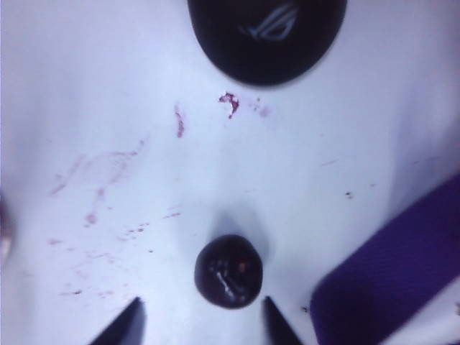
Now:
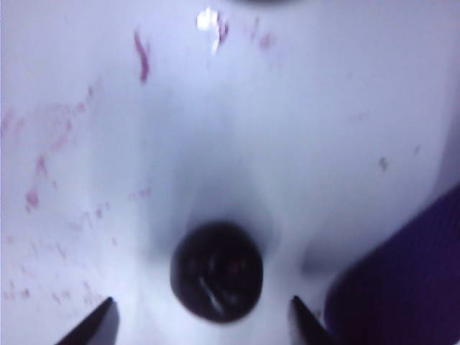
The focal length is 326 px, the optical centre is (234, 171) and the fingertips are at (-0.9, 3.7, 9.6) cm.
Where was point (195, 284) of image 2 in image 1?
[213, 278]
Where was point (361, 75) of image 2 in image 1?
[330, 133]
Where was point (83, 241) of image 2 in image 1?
[128, 250]
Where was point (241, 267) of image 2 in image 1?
[246, 267]
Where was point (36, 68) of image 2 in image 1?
[102, 126]
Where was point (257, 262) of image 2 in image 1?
[258, 265]
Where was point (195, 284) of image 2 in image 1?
[214, 278]
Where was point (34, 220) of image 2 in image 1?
[91, 234]
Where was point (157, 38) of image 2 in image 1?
[191, 109]
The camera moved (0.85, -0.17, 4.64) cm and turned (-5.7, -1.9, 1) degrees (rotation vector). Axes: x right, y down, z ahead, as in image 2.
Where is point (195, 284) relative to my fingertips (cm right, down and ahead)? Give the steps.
Match in image 1: (213, 278)
Lens distortion: small
With the camera's turn undone = (213, 278) rotated by (5.7, 1.9, -1) degrees = (226, 243)
Parallax in y = 243 - 284 = -41 px
Pixels from centre = 243 - 171 = 72 px
Depth = (focal length · move down - pixels from centre · move ahead) / parallax = (326 · (-0.17) - 72 · 4.64) / (-41) = (-55.42 - 334.08) / (-41) = -389.5 / (-41) = 9.5 cm
Right of the camera = (x - centre x) · depth / focal length = (195 - 234) · 9.5 / 326 = -1.1 cm
Down from the camera = (y - centre y) · depth / focal length = (284 - 171) · 9.5 / 326 = 3.3 cm
From the fingertips = (right, down, depth) - fingertips = (-1.1, 3.3, 9.5) - (-0.9, 3.7, 9.6) = (-0.2, -0.4, -0.1) cm
Is that point where the fingertips would close? yes
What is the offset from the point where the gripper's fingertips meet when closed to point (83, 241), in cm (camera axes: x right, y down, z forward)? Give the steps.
Match in image 1: (128, 250)
Lens distortion: small
With the camera's turn undone = (128, 250) rotated by (5.7, 1.9, -1) degrees = (143, 217)
Parallax in x = 143 - 83 = 60 px
Pixels from centre = 143 - 234 = -91 px
Depth = (focal length · move right - pixels from centre · move ahead) / parallax = (326 · 0.85 - (-91) · 4.64) / 60 = (277.1 - (-422.24)) / 60 = 699.34 / 60 = 11.7 cm
Right of the camera = (x - centre x) · depth / focal length = (83 - 234) · 11.7 / 326 = -5.4 cm
Down from the camera = (y - centre y) · depth / focal length = (241 - 171) · 11.7 / 326 = 2.5 cm
From the fingertips = (right, down, depth) - fingertips = (-5.4, 2.5, 11.7) - (-0.9, 3.7, 9.6) = (-4.5, -1.2, 2.1) cm
Is that point where the fingertips would close? no
